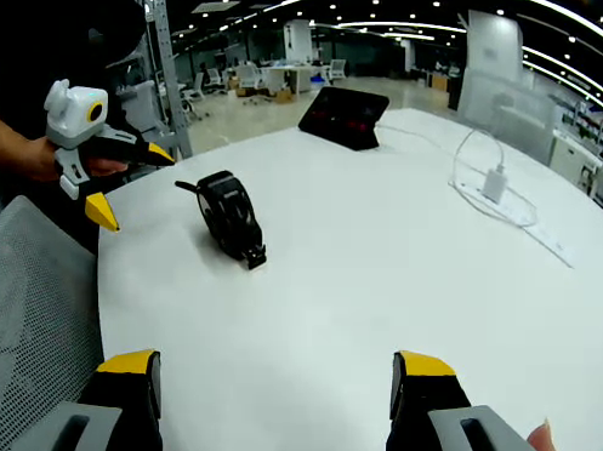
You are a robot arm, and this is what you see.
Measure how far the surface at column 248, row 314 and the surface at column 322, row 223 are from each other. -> 0.151 m.
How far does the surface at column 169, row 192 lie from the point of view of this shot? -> 0.432 m.
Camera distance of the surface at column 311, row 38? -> 4.610 m.
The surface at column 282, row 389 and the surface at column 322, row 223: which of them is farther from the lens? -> The surface at column 322, row 223.
